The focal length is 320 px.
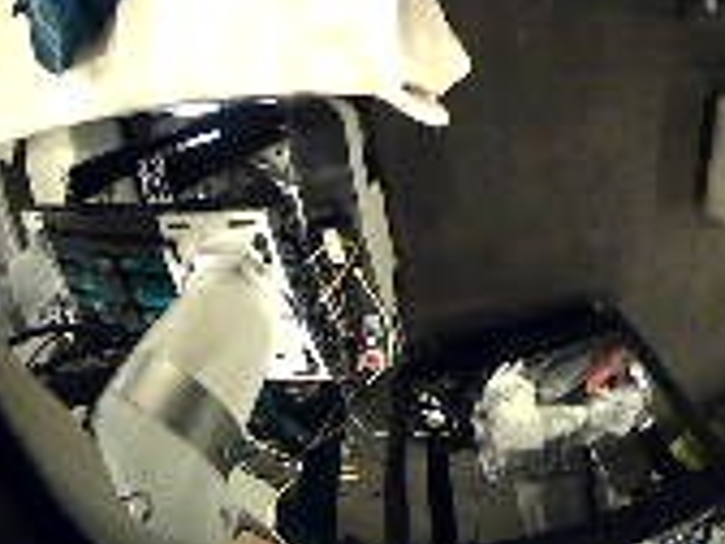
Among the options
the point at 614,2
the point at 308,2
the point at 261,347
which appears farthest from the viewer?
the point at 614,2

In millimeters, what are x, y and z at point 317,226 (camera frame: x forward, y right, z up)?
(750, -98, 92)

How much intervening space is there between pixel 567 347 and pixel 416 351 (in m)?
0.570

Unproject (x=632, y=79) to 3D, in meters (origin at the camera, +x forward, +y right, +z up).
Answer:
(0.626, 0.785, 0.550)

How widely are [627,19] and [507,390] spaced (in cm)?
118.7

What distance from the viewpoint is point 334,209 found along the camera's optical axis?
0.736m

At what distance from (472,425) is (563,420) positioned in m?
0.273

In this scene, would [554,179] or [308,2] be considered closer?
[308,2]

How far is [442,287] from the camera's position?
3.752ft

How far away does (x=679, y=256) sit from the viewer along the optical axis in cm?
93.0

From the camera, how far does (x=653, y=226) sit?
879 mm

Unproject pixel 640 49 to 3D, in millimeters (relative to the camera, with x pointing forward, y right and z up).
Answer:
(564, 797, 638)

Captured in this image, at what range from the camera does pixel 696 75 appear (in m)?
0.536

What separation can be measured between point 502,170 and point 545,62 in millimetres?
357

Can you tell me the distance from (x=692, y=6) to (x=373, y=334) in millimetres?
1383

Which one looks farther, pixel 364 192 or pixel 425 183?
pixel 425 183

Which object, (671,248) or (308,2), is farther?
(671,248)

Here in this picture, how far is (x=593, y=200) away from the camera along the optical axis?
0.872 m

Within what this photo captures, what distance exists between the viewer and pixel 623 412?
0.836 metres

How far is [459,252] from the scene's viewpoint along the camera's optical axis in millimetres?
1060

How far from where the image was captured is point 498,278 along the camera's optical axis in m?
1.090

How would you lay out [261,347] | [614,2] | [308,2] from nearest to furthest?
[308,2]
[261,347]
[614,2]

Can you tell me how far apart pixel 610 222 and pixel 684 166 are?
0.370 m
